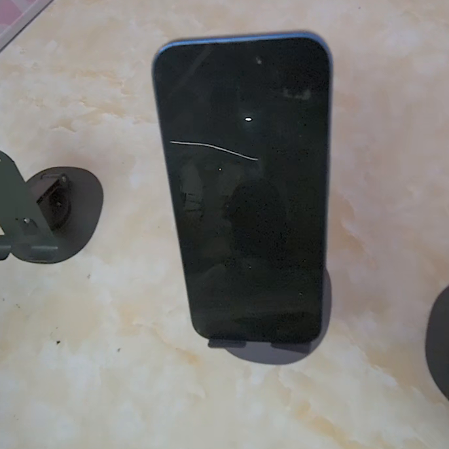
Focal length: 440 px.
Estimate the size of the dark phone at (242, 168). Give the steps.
True span ≈ 14.4 cm
Endpoints: (242, 36), (242, 340)
Span in the image = 340 − 36 = 304 px
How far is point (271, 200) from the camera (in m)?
0.195
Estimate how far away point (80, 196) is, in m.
0.361
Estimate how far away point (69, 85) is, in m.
0.417
